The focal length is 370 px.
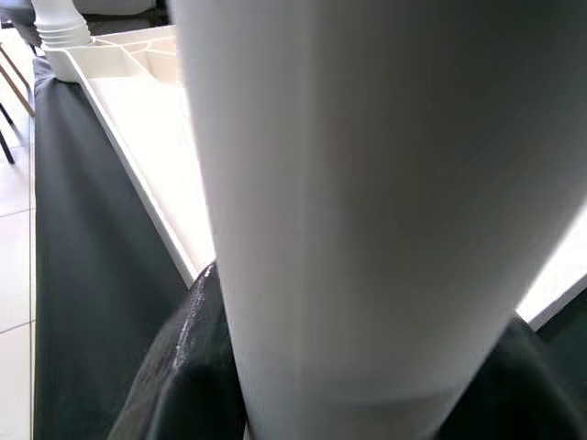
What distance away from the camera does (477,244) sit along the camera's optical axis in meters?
0.050

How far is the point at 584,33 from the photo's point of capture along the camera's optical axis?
40mm

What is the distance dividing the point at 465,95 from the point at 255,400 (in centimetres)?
5.5

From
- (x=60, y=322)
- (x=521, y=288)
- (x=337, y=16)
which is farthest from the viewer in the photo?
(x=60, y=322)

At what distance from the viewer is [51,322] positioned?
0.175m

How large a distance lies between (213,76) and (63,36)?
16.54 inches

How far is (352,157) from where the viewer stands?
45 millimetres

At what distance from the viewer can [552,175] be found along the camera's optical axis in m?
0.047

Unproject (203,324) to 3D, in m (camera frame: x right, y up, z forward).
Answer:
(-0.015, -0.018, 0.061)

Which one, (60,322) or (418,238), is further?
(60,322)

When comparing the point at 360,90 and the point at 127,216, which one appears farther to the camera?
the point at 127,216

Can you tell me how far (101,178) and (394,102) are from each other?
0.860 ft

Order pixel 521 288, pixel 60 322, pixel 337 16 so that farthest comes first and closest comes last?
pixel 60 322
pixel 521 288
pixel 337 16

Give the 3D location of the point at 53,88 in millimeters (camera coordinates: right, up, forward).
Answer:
(-240, 127, 375)

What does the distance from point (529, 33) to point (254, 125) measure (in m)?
0.032

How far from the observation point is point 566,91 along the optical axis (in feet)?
0.137

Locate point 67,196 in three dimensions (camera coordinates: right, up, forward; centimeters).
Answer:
(-15.0, 1.2, 24.7)

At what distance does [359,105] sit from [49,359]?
0.178 meters

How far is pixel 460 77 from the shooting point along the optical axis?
0.041m

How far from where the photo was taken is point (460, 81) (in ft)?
0.134

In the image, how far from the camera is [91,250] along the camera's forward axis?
21.1 cm
